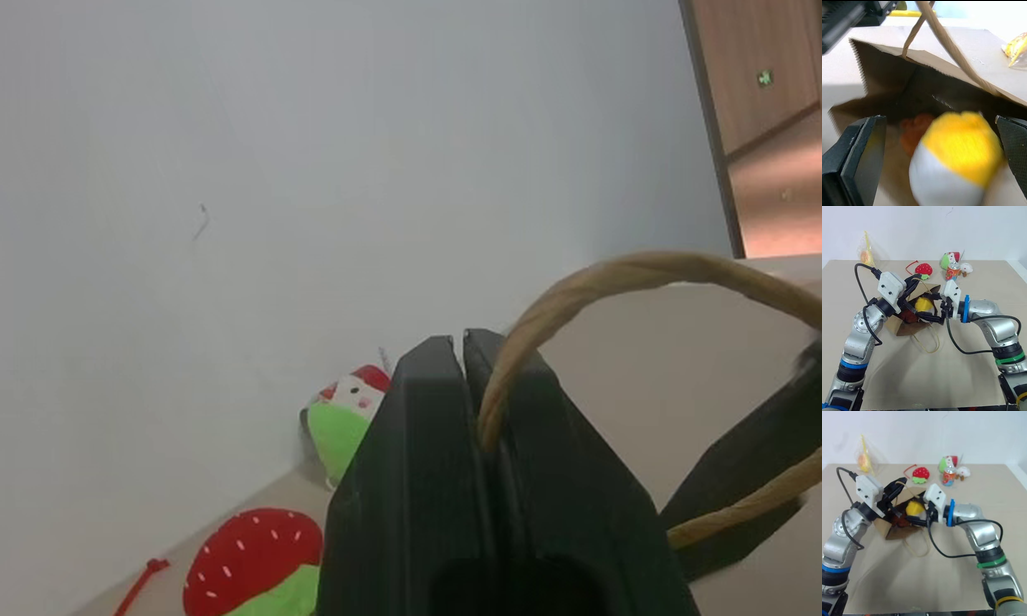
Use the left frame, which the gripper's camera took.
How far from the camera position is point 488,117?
814 millimetres

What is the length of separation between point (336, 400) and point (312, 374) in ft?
0.278

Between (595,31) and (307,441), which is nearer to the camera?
(307,441)

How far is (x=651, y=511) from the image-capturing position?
6.2 cm

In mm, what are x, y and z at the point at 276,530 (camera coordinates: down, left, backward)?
(146, 87, -424)

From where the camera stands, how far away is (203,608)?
398 millimetres

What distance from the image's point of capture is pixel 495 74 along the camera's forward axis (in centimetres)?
82.5

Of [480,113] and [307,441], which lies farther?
[480,113]

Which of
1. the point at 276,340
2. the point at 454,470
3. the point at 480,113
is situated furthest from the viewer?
the point at 480,113

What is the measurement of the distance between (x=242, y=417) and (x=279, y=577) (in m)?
0.212

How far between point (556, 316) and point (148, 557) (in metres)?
0.551

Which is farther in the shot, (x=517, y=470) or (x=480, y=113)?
(x=480, y=113)

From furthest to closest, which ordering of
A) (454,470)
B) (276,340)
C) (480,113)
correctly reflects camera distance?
(480,113), (276,340), (454,470)

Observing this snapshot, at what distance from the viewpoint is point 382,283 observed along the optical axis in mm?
701

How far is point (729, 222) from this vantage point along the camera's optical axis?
116.7 cm

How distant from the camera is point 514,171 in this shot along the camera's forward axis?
0.833 m

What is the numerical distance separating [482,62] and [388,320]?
0.356m

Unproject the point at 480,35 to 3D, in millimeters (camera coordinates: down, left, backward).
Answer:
(-337, -86, -817)

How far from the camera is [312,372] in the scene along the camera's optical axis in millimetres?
640

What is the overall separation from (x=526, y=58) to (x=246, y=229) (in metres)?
0.461

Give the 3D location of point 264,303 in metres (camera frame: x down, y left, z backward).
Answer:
(-0.004, 0.138, -0.615)

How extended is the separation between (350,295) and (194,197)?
18.0 centimetres

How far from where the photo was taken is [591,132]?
3.035ft
